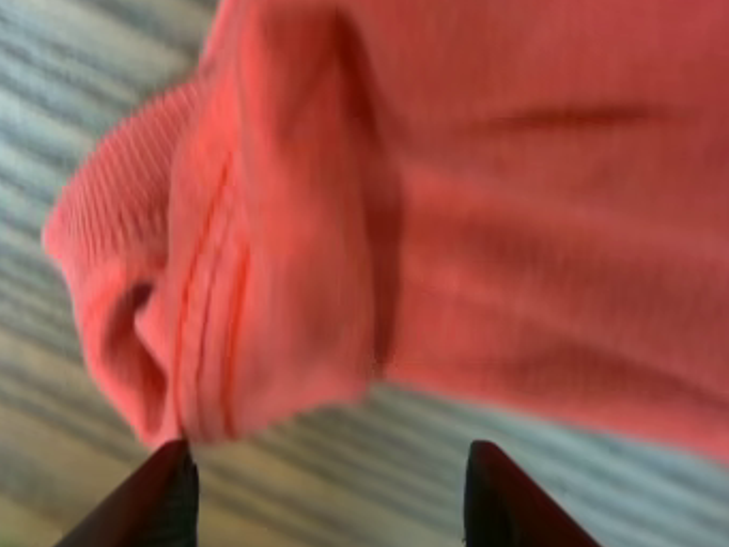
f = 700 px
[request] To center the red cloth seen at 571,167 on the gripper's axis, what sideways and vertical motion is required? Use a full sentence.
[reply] The alignment correction needed for the red cloth seen at 571,167 in the gripper's frame is 3.8cm right and 3.3cm up.
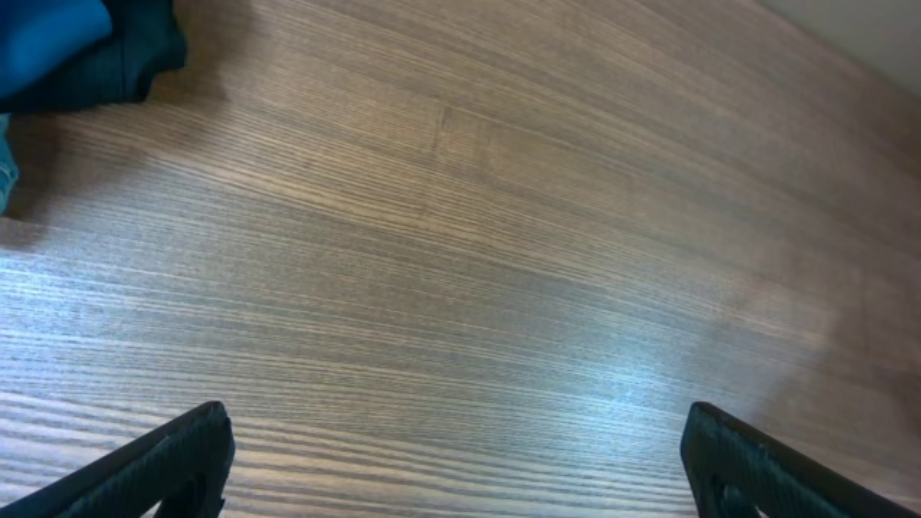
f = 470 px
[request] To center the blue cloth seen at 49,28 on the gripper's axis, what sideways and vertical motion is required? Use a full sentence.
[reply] The alignment correction needed for the blue cloth seen at 49,28 in the gripper's frame is 16.1cm left and 7.4cm up.
